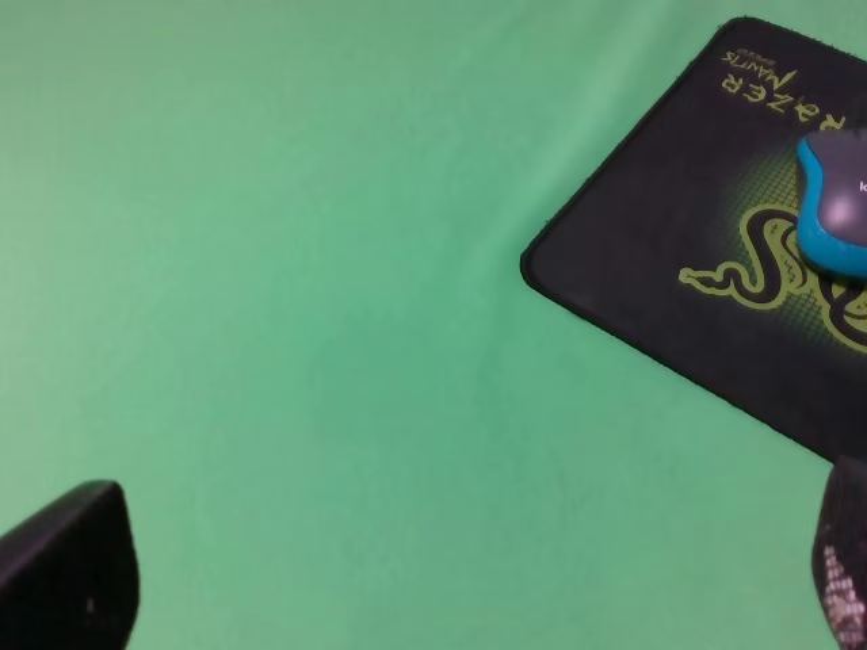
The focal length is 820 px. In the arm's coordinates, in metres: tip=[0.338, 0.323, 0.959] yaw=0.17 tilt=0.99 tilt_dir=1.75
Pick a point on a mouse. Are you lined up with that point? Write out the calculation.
Mouse: at (840, 203)
Going straight down, the gripper lands: below the picture
Gap right in the picture ~ 0.189 m
Gap up in the picture ~ 0.227 m
Picture right, in the arm's axes = (cos(yaw), sin(yaw)) = (cos(0.17), sin(0.17)) = (0.986, 0.169)
Picture up, in the arm's axes = (-sin(yaw), cos(yaw)) = (-0.169, 0.986)
Move = gap right * picture right + gap up * picture up = 0.189 * (0.986, 0.169) + 0.227 * (-0.169, 0.986) = (0.148, 0.256) m
New position = tip + move = (0.338, 0.323) + (0.148, 0.256) = (0.486, 0.579) m
Length of the move = sqrt(0.148**2 + 0.256**2) = 0.296 m
Lined up (within 0.02 m)? 0.296 >= 0.02, so no
